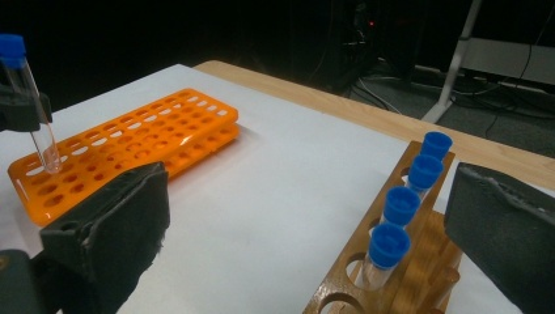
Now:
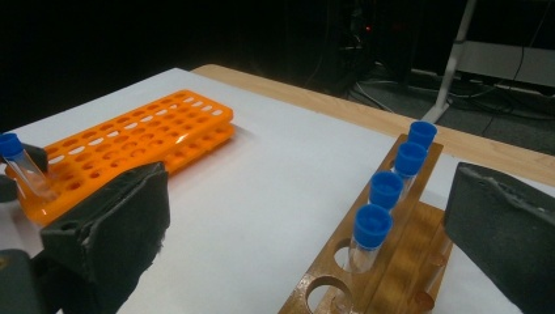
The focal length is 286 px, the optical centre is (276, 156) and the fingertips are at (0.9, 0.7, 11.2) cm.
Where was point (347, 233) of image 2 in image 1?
[360, 247]
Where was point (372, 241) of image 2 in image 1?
[389, 262]
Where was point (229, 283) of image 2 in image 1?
[236, 288]
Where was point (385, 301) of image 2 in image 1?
[394, 312]
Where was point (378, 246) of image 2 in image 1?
[394, 266]
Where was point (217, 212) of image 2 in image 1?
[222, 215]
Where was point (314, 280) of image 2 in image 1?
[327, 296]
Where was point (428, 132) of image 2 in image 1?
[443, 144]
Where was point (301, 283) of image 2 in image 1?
[315, 296]
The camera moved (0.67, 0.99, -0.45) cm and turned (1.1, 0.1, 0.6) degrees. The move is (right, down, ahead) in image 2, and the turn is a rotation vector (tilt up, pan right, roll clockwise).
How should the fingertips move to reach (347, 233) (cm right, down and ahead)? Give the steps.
In image 1: (360, 247)
Lens distortion: small
With the camera's turn undone = (360, 247) rotated by (-1.1, -0.1, -0.6) degrees = (361, 252)
Parallax in y = 252 - 233 = 19 px
Pixels from centre = 252 - 156 = 96 px
Depth = (focal length * move down - pixels from centre * move ahead) / parallax = (286 * 0.99 - 96 * (-0.45)) / 19 = (283.14 - (-43.2)) / 19 = 326.34 / 19 = 17.2 cm
Right of the camera = (x - centre x) * depth / focal length = (347 - 276) * 17.2 / 286 = 4.3 cm
Down from the camera = (y - centre y) * depth / focal length = (233 - 156) * 17.2 / 286 = 4.6 cm
Offset = (right, down, depth) - fingertips = (4.3, 4.6, 17.2) - (0.9, 0.7, 11.2) = (3.4, 3.9, 6.0) cm
Between the fingers? no
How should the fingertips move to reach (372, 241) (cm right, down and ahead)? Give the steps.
In image 1: (389, 262)
Lens distortion: small
With the camera's turn undone = (389, 262) rotated by (-1.1, -0.1, -0.6) degrees = (390, 267)
Parallax in y = 267 - 241 = 26 px
Pixels from centre = 267 - 156 = 111 px
Depth = (focal length * move down - pixels from centre * move ahead) / parallax = (286 * 0.99 - 111 * (-0.45)) / 26 = (283.14 - (-49.95)) / 26 = 333.09 / 26 = 12.8 cm
Right of the camera = (x - centre x) * depth / focal length = (372 - 276) * 12.8 / 286 = 4.3 cm
Down from the camera = (y - centre y) * depth / focal length = (241 - 156) * 12.8 / 286 = 3.8 cm
Offset = (right, down, depth) - fingertips = (4.3, 3.8, 12.8) - (0.9, 0.7, 11.2) = (3.4, 3.1, 1.6) cm
Between the fingers? no
